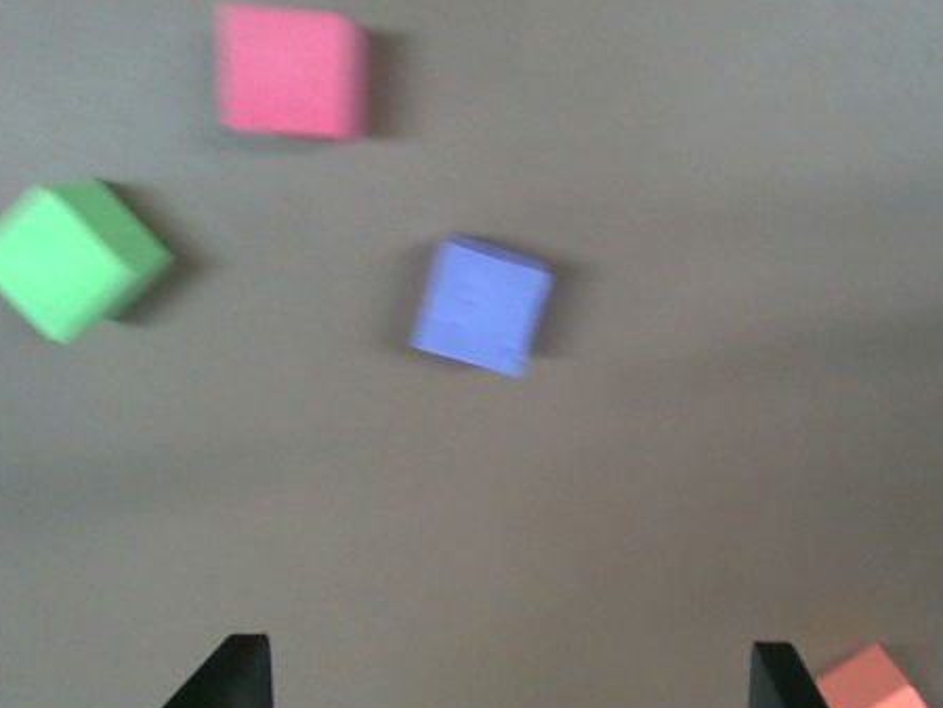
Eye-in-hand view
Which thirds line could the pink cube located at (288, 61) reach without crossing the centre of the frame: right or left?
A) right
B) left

B) left

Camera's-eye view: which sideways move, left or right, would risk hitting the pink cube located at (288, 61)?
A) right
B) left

B) left

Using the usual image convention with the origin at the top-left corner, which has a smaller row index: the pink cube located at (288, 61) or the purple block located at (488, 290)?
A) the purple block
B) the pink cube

B) the pink cube

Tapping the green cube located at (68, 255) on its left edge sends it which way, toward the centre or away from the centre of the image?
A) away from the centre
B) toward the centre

B) toward the centre

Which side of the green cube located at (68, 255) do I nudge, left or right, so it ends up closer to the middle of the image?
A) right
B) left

B) left

